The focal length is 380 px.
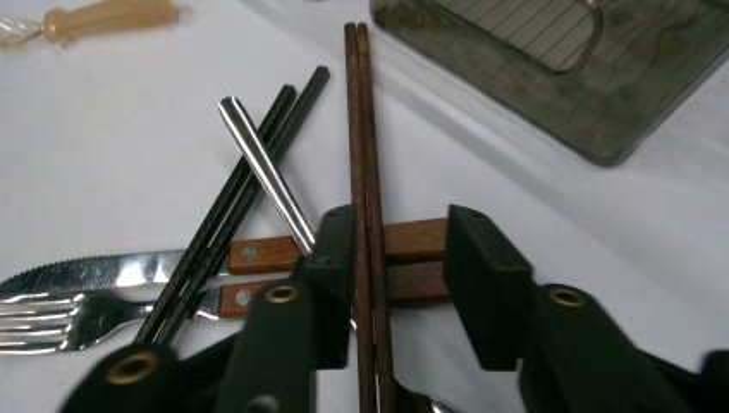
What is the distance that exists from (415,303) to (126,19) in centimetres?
24.1

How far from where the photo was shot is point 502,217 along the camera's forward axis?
0.509 ft

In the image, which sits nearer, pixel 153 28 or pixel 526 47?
pixel 526 47

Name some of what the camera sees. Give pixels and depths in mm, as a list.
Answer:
- brown chopsticks [361,121]: 177 mm

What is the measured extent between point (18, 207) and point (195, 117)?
94 millimetres

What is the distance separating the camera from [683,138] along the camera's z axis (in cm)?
16.2

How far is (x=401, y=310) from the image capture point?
142 millimetres

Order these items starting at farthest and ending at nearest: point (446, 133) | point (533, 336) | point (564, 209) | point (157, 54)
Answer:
point (157, 54) → point (446, 133) → point (564, 209) → point (533, 336)

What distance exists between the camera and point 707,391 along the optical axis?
0.190 feet

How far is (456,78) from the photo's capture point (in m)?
0.19

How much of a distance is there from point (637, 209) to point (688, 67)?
60 mm

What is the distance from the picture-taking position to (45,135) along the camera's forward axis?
20.2 cm

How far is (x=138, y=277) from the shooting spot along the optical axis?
0.505ft

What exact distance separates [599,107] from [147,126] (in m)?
0.21

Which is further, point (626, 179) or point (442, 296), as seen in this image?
point (626, 179)

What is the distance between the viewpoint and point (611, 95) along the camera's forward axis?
134 mm

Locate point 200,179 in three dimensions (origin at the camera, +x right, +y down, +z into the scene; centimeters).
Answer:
(-7.8, -1.3, 17.7)

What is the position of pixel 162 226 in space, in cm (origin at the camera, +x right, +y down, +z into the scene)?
(-9.1, 0.9, 16.8)
